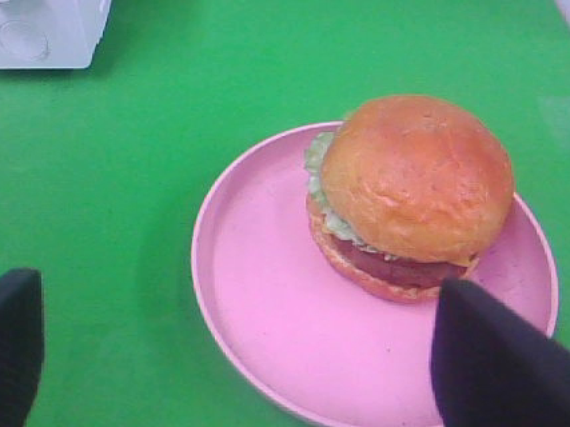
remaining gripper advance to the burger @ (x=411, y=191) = 0.198 m
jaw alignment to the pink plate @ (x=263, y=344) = Right by 0.015 m and down by 0.166 m
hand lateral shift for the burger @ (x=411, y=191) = Right by 0.087 m
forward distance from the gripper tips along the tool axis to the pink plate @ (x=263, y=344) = 0.209 m
